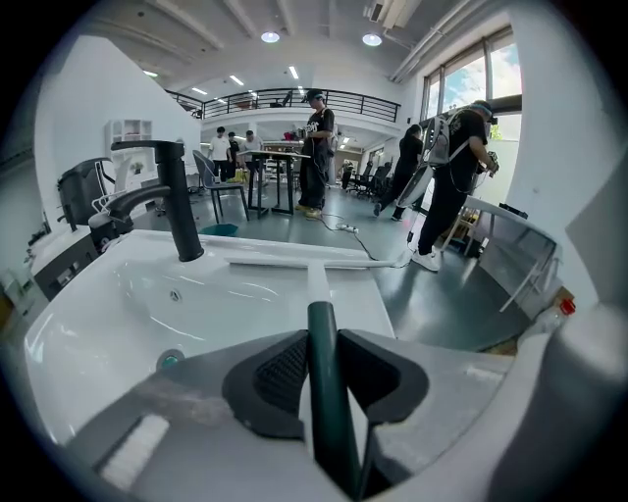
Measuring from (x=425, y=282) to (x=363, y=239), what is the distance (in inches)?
27.76

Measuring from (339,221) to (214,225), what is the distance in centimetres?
143.7

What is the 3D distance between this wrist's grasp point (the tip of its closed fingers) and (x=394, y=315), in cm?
77.3

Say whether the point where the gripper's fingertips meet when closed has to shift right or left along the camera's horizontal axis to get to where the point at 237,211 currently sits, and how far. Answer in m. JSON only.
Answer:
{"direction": "left", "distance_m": 1.113}

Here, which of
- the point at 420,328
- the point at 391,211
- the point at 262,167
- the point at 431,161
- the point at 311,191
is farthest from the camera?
the point at 391,211

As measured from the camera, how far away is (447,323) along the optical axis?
2.197ft

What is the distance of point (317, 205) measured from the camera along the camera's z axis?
1.880 metres

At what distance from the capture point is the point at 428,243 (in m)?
1.123

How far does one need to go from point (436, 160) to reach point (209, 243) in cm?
140.7

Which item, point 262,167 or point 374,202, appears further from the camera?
point 374,202

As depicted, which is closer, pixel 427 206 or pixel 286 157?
pixel 286 157

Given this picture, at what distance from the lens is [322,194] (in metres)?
1.827

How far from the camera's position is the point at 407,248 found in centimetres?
143.0

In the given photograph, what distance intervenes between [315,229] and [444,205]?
120.6 cm

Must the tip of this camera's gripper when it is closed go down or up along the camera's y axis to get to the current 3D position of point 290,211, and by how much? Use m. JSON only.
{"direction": "up", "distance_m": 0.614}

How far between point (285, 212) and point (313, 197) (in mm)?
417

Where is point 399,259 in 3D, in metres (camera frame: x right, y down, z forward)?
(0.719, 0.038, 1.214)

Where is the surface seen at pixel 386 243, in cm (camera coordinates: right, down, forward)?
(70.1, -12.0, 145.5)

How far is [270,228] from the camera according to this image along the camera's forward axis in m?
1.425

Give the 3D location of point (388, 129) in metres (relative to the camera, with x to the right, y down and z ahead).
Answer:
(2.311, -4.189, 3.774)

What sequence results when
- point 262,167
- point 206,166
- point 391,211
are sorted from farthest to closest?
point 391,211
point 262,167
point 206,166

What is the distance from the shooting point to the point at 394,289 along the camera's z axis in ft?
2.901

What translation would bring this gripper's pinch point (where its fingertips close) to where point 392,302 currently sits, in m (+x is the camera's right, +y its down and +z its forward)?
(0.419, 0.224, 0.679)

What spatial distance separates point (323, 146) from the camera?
1477 millimetres

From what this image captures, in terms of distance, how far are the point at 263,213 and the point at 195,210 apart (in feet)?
3.872

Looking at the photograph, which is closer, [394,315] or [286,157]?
[394,315]

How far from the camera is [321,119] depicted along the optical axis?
1.298m
